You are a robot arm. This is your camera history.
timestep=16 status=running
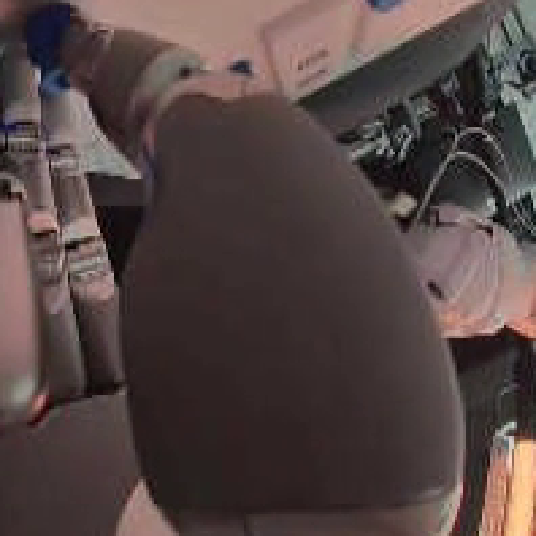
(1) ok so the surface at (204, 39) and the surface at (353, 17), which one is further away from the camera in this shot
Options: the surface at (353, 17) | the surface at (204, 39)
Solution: the surface at (353, 17)
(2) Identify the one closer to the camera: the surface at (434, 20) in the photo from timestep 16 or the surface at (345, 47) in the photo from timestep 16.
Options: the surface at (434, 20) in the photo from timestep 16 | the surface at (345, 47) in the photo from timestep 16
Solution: the surface at (345, 47) in the photo from timestep 16
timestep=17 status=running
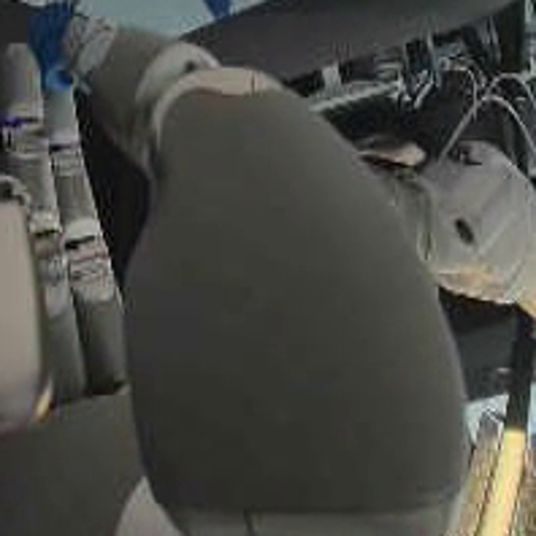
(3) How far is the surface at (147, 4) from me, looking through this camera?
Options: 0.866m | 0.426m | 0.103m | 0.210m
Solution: 0.210m
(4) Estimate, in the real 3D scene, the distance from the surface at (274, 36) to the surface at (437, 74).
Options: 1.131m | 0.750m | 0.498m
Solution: 1.131m
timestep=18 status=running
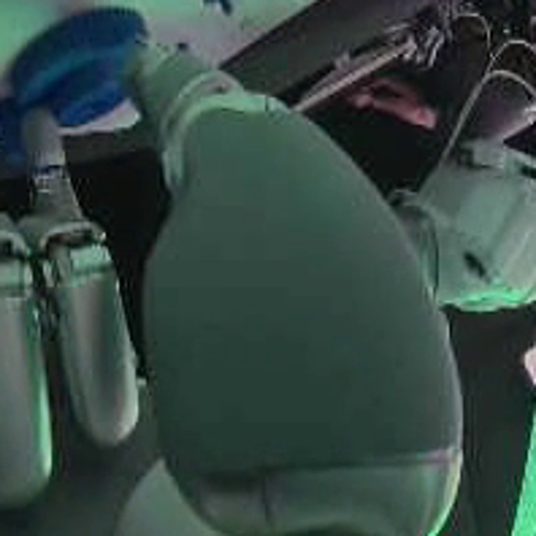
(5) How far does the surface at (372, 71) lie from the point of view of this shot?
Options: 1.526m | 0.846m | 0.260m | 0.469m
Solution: 1.526m
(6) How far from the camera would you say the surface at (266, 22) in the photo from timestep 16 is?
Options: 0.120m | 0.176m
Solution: 0.176m
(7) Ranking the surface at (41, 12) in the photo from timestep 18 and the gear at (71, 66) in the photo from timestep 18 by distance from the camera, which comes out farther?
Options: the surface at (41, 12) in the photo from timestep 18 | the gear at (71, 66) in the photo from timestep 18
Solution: the gear at (71, 66) in the photo from timestep 18
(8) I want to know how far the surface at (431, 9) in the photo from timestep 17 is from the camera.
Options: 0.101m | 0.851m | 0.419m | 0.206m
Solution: 0.419m
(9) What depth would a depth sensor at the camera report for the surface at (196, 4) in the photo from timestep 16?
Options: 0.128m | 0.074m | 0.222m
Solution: 0.128m
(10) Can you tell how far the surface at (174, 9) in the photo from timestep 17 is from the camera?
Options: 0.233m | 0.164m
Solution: 0.233m
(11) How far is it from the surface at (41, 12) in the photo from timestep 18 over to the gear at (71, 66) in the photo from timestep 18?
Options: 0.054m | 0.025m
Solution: 0.025m
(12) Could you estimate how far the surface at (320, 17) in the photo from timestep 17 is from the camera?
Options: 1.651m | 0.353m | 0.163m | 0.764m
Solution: 0.353m
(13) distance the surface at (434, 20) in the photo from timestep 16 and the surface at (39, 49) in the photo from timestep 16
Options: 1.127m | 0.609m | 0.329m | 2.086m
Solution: 0.329m
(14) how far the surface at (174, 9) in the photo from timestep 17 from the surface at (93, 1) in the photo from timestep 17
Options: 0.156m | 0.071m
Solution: 0.071m
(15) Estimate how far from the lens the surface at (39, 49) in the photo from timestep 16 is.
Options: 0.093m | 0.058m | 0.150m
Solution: 0.093m
